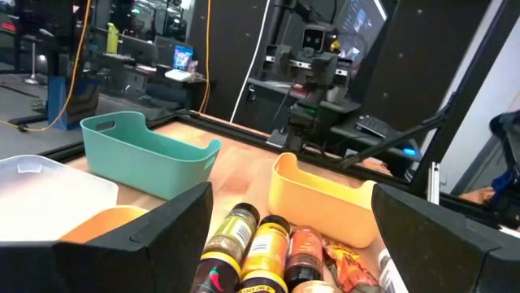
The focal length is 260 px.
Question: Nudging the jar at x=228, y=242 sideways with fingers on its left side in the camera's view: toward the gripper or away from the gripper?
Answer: toward the gripper

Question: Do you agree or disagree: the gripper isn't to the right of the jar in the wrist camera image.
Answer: disagree

